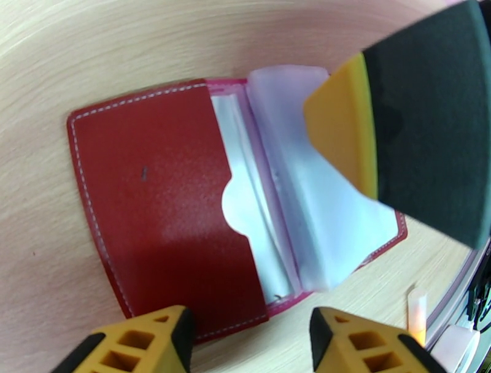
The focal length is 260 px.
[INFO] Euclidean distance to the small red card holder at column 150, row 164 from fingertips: 2.7 inches
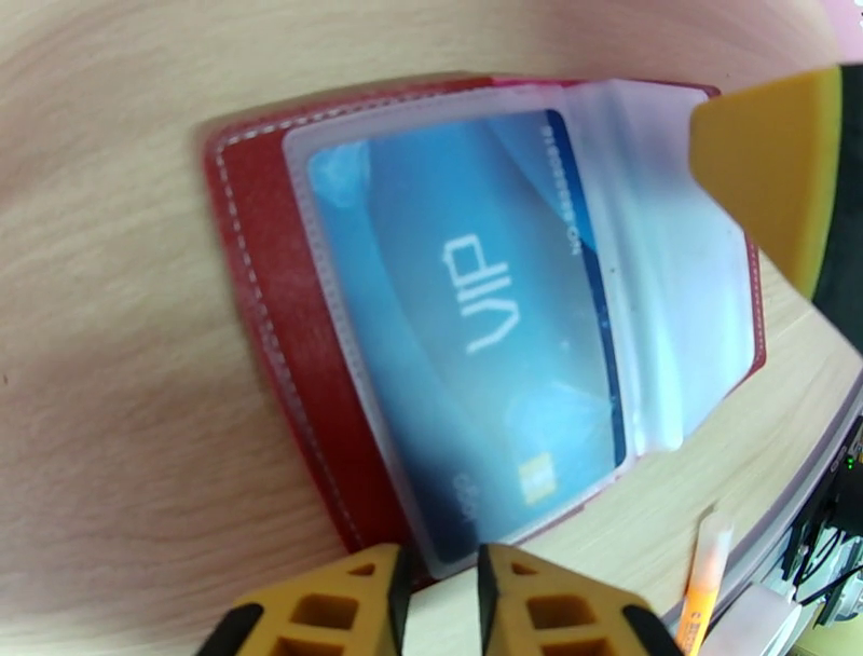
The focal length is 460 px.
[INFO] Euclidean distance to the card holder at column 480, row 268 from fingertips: 2.4 inches
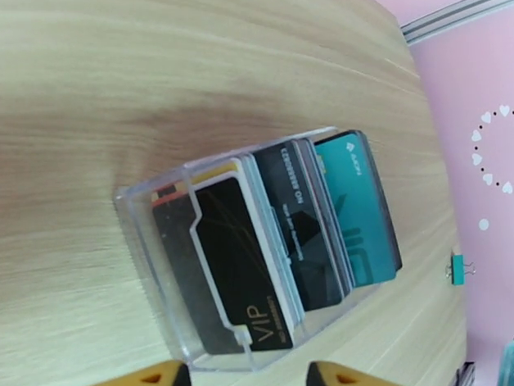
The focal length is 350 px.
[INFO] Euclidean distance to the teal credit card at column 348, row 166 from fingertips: 5.0 inches
